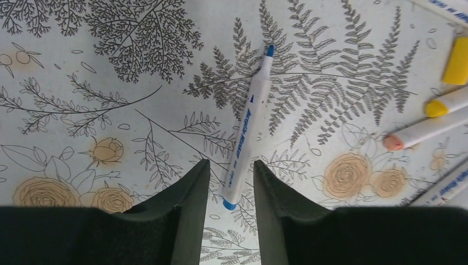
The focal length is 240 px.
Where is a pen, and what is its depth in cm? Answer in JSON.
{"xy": [260, 83], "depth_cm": 14.2}
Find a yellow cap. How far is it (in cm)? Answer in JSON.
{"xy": [436, 109], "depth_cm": 16.7}
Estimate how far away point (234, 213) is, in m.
0.181
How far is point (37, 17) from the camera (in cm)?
12.5
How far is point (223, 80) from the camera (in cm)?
14.9
